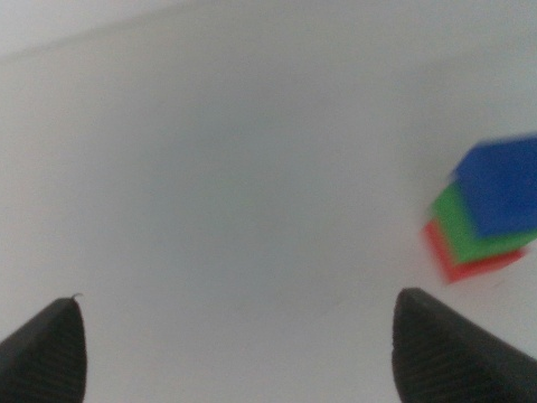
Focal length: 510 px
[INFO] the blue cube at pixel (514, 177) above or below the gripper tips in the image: above
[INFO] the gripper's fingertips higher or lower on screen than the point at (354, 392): higher
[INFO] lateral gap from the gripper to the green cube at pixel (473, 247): 0.17 metres right
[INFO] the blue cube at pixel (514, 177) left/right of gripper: right
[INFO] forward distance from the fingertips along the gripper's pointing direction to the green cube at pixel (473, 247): 0.21 metres
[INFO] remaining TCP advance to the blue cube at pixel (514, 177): 0.19 metres
